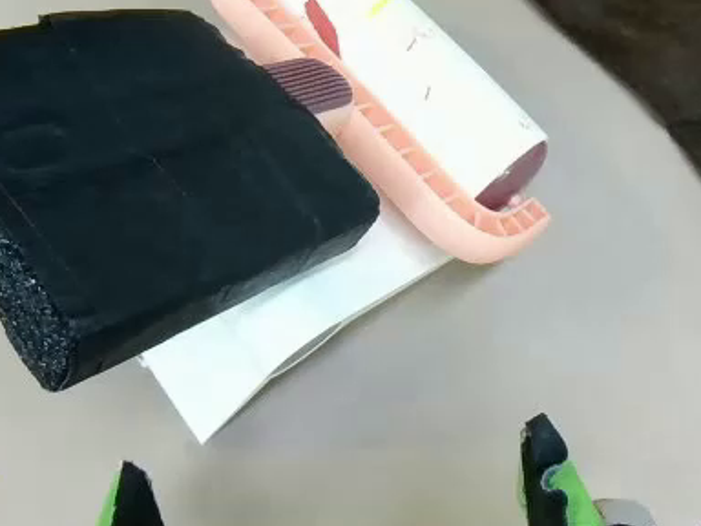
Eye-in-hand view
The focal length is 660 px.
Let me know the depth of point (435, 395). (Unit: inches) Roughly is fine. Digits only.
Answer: 9
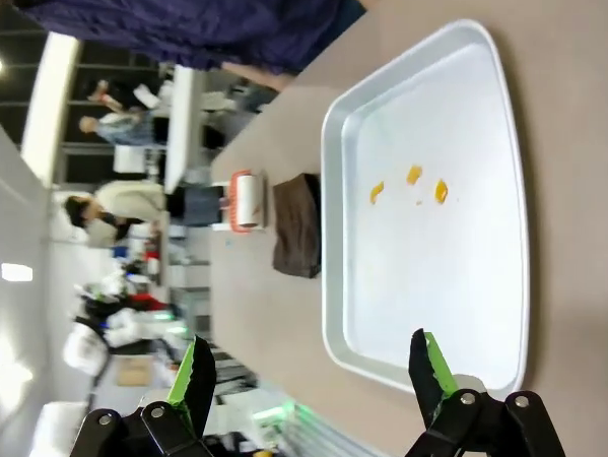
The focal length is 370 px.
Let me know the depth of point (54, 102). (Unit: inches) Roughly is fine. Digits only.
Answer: 211
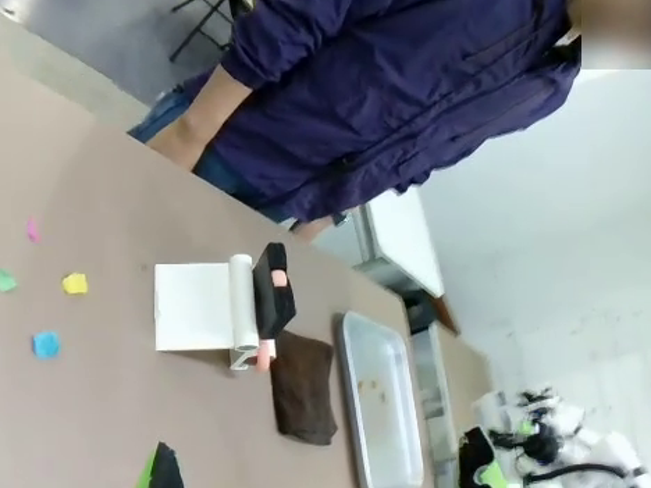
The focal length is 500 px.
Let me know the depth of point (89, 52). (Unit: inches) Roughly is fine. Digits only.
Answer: 70
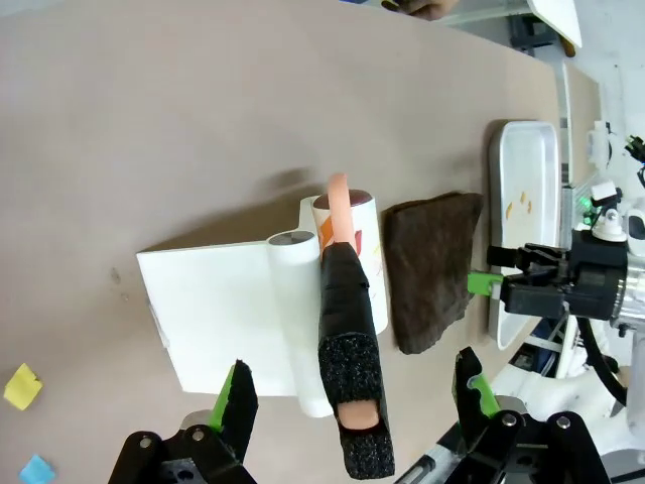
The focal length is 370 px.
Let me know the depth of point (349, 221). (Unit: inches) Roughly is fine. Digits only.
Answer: 8
